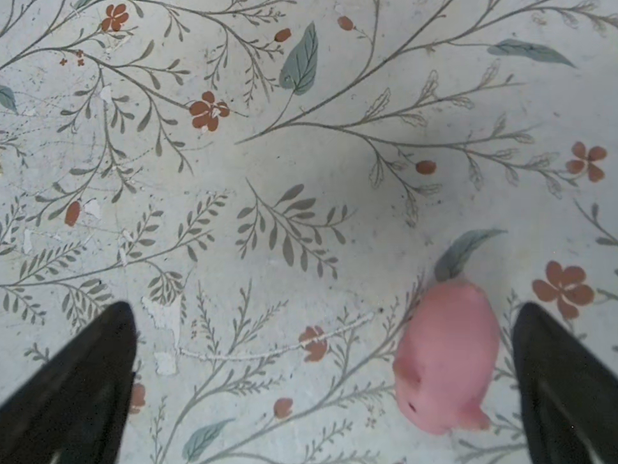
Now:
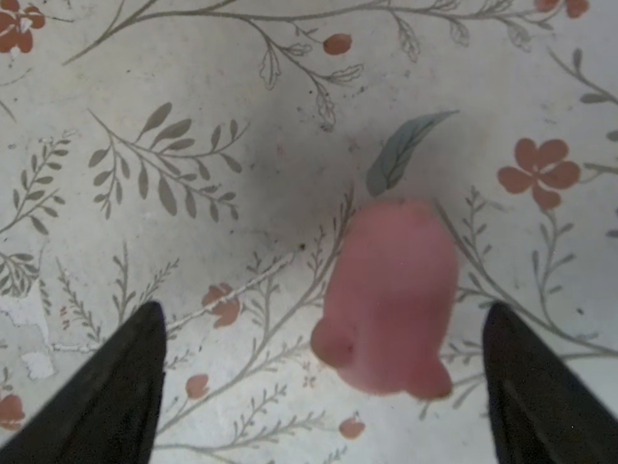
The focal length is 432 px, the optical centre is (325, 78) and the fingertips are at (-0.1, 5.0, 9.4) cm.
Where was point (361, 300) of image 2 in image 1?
[428, 346]
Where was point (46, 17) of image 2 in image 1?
[230, 110]
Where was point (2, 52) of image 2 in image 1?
[195, 127]
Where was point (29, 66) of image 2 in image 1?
[212, 140]
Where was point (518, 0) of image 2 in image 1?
[555, 162]
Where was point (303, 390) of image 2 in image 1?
[365, 429]
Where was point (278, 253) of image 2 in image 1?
[362, 311]
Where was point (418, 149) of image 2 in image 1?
[475, 253]
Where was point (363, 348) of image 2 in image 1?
[427, 384]
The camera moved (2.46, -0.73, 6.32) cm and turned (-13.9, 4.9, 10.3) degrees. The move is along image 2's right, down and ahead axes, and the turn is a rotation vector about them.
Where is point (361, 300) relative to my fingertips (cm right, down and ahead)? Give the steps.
Match in image 1: (428, 346)
Lens distortion: small
Without the rotation = (428, 346) rotated by (13.9, -4.9, -10.3) degrees = (413, 199)
Shift in y = 199 - 300 = -101 px
Pixels from centre = 199 - 78 = 121 px
Depth = (focal length * move down - pixels from centre * move ahead) / shift = (432 * (-0.73) - 121 * 6.32) / (-101) = (-315.36 - 764.72) / (-101) = -1080.08 / (-101) = 10.7 cm
Right of the camera: about 0.9 cm
Down from the camera: about 5.1 cm
Offset = (right, down, depth) - fingertips = (0.9, 5.1, 10.7) - (-0.1, 5.0, 9.4) = (1.0, 0.1, 1.3) cm
Between the fingers? maybe
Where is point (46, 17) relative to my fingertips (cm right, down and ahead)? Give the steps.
Match in image 1: (230, 110)
Lens distortion: small
Without the rotation = (230, 110) rotated by (13.9, -4.9, -10.3) degrees = (188, 25)
Shift in x = 188 - 46 = 142 px
Pixels from centre = 188 - 325 = -137 px
Depth = (focal length * move right - pixels from centre * move ahead) / shift = (432 * 2.46 - (-137) * 6.32) / 142 = (1062.72 - (-865.84)) / 142 = 1928.56 / 142 = 13.6 cm
Right of the camera = (x - centre x) * depth / focal length = (46 - 325) * 13.6 / 432 = -8.8 cm
Down from the camera = (y - centre y) * depth / focal length = (17 - 78) * 13.6 / 432 = -1.9 cm
Offset = (right, down, depth) - fingertips = (-8.8, -1.9, 13.6) - (-0.1, 5.0, 9.4) = (-8.7, -6.9, 4.2) cm
Between the fingers? no
